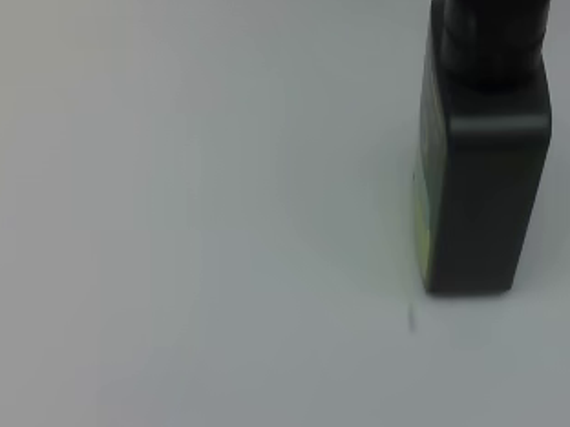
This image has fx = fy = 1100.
is point <39, 126> more distant from the lens than point <523, 11>
a) Yes b) No
a
Distance from point <211, 93> to point <205, 197>?
a) 2.6 centimetres b) 11.8 centimetres c) 5.5 centimetres
c
What is the distance between the camera and point <211, 93>?
a) 22.5 centimetres b) 100.9 centimetres c) 47.7 centimetres
c
Give the depth of point <172, 188> relative to the camera.
a) 28.7 centimetres b) 44.8 centimetres
b
